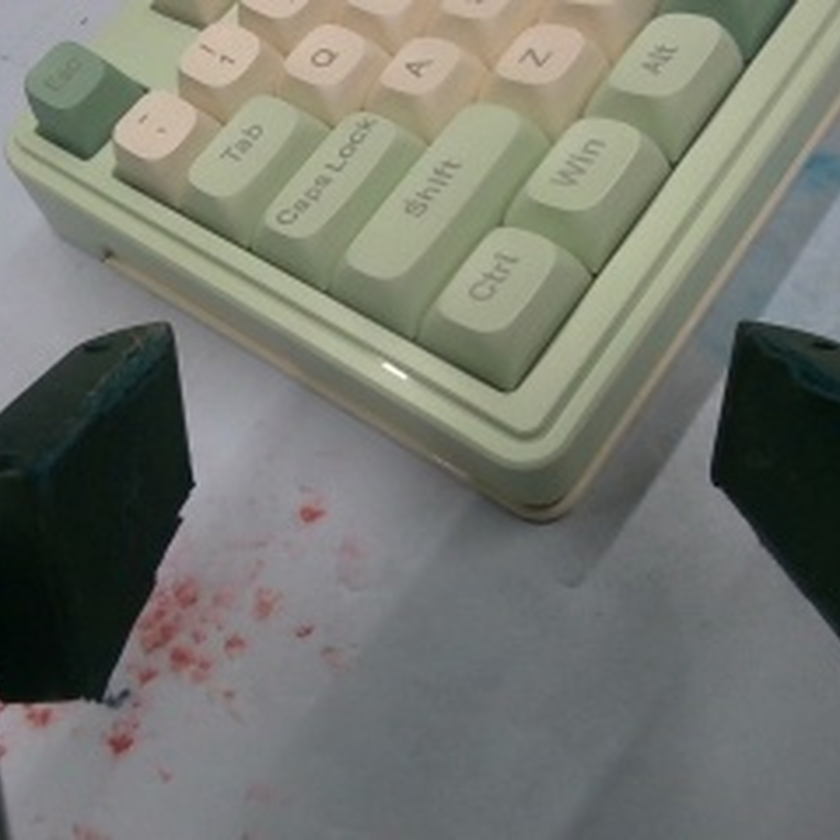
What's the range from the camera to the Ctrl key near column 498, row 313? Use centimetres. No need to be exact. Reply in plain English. The Ctrl key near column 498, row 313 is at a depth of 11 centimeters.
